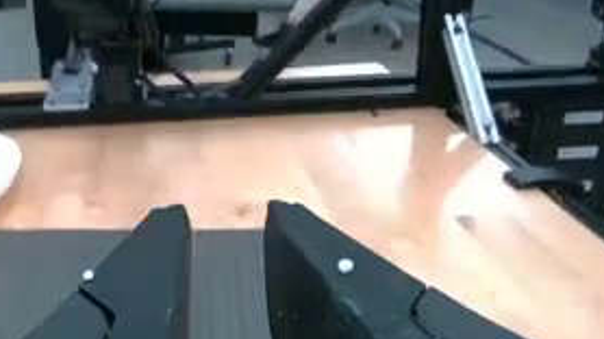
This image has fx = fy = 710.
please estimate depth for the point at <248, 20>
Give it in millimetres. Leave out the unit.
1074
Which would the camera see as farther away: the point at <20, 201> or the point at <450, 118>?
point at <450, 118>
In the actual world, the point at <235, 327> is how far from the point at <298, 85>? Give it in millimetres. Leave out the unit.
453
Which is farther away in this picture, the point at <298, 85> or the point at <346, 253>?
point at <298, 85>
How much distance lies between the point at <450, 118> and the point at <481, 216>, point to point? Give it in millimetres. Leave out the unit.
225
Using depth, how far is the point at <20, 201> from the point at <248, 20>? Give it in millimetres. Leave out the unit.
575
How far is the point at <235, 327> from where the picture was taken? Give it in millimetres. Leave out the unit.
454
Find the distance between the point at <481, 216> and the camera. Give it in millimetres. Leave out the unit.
609
